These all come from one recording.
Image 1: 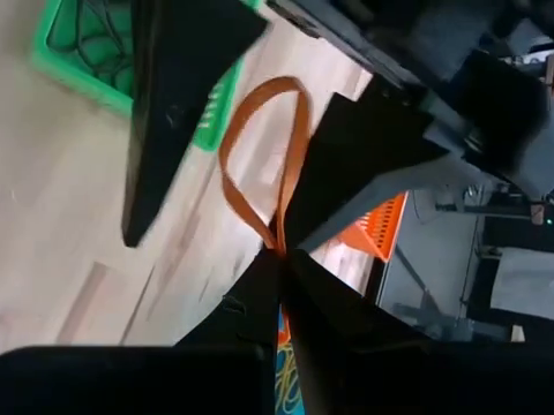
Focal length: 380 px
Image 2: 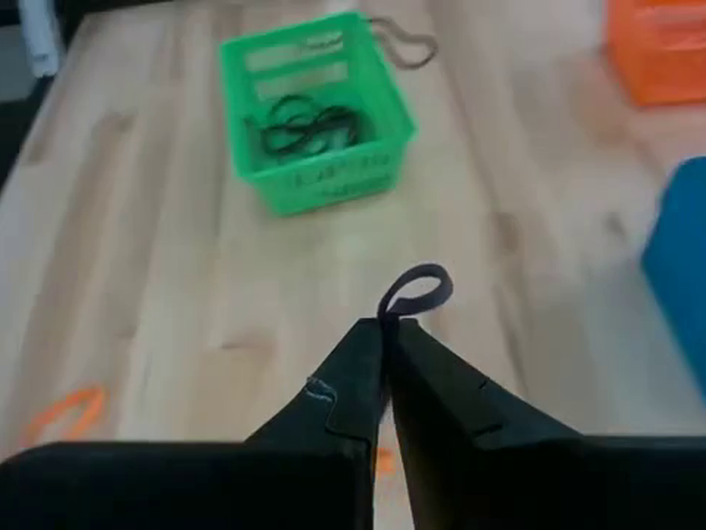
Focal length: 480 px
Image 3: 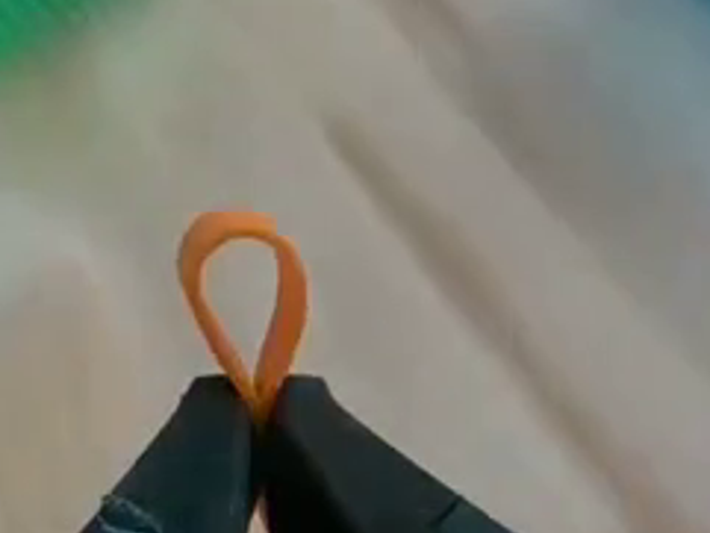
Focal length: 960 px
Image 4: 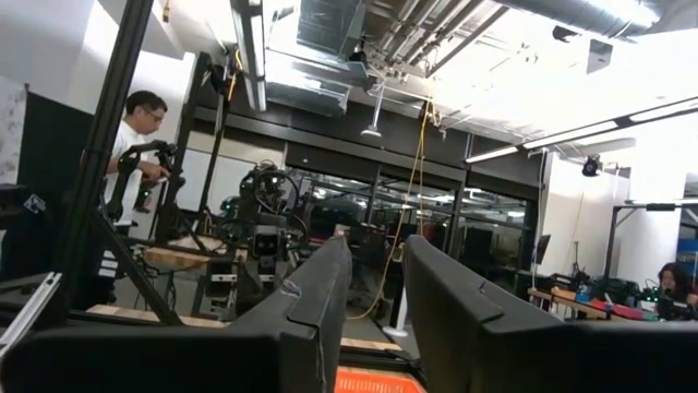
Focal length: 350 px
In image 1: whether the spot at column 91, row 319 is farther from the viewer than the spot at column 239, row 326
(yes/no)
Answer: yes
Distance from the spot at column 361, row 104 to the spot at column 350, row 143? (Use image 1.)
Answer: 1.7 cm
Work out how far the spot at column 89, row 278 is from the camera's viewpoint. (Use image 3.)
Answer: 27.7 cm
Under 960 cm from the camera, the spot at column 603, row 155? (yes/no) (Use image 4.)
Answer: yes
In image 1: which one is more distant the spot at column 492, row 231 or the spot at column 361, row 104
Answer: the spot at column 492, row 231
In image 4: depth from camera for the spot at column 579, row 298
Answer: 323.8 cm
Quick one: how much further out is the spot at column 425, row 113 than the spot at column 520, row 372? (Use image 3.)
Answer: 4.3 cm
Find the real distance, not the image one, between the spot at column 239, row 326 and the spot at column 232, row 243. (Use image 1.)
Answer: 27.2 cm
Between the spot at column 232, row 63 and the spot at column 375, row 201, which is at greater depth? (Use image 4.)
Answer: the spot at column 375, row 201
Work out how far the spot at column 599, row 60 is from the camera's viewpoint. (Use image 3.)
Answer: 31.0 cm
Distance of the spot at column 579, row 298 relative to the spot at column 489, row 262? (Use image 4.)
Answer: 153.7 cm
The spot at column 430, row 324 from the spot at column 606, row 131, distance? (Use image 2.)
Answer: 20.1 cm
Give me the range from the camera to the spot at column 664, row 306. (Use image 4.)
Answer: 287.0 cm
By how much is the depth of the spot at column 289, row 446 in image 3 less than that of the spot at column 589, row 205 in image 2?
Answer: 22.3 cm
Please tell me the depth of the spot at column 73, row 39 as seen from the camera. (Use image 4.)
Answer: 265.2 cm
